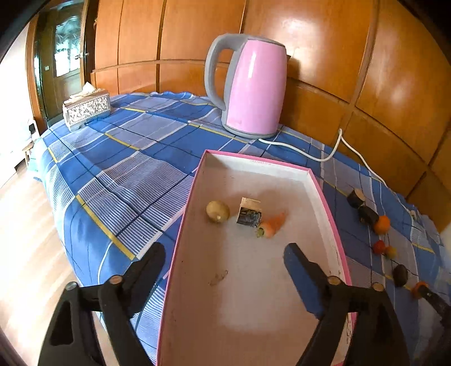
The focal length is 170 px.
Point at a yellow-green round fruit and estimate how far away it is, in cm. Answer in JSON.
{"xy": [218, 211], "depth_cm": 20.5}
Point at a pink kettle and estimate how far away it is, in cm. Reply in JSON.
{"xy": [256, 79], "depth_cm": 29.3}
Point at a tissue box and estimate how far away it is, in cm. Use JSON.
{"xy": [88, 112], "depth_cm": 37.8}
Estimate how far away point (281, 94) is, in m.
0.33
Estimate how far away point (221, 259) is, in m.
0.18
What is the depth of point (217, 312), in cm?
13.7
